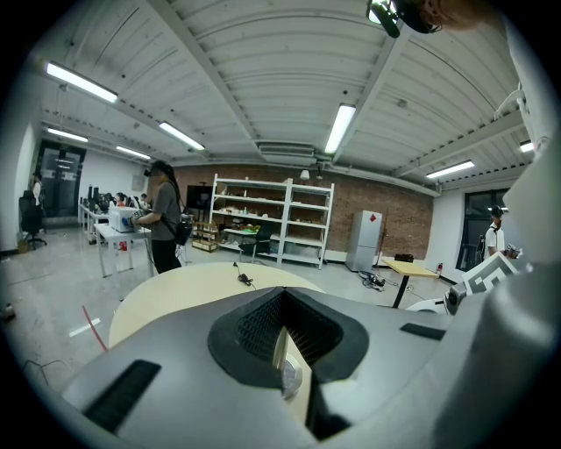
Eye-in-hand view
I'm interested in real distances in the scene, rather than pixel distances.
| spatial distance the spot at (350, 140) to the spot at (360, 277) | 10 ft |
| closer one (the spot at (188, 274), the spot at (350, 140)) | the spot at (188, 274) |
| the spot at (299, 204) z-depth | 10 ft |
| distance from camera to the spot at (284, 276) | 3 ft |
